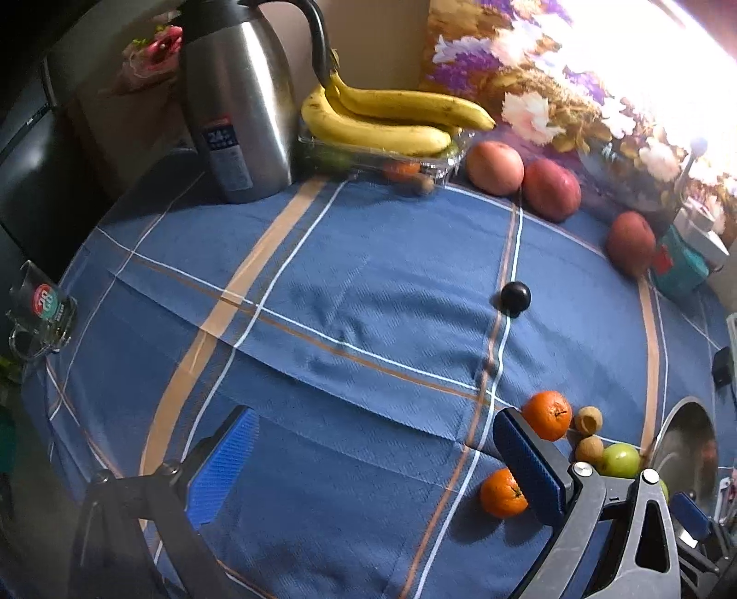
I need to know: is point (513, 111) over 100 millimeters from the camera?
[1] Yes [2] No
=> 1
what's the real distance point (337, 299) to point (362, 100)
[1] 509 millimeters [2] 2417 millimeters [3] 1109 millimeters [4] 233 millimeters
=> 4
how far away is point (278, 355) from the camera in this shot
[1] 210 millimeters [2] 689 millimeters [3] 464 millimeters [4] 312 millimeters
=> 1
